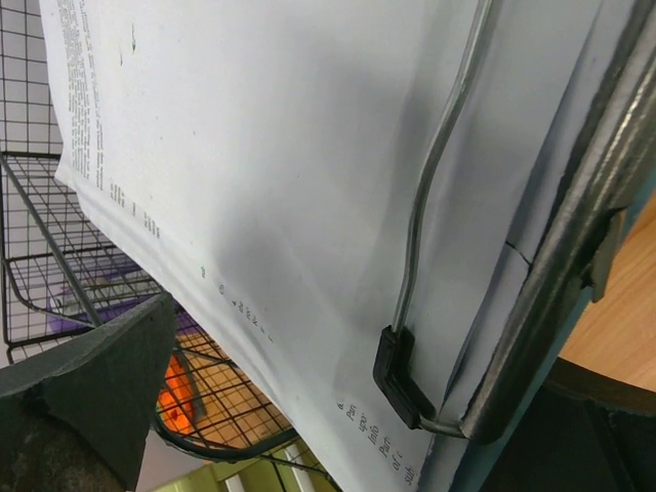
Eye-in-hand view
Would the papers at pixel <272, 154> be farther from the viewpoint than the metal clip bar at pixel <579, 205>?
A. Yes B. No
A. Yes
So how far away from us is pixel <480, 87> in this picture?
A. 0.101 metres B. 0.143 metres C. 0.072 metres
C. 0.072 metres
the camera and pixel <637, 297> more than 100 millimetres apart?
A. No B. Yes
B. Yes
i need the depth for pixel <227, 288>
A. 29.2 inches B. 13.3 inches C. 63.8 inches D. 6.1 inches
D. 6.1 inches
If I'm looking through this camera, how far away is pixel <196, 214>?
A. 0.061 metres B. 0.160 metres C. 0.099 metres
B. 0.160 metres
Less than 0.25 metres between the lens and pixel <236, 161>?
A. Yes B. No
A. Yes
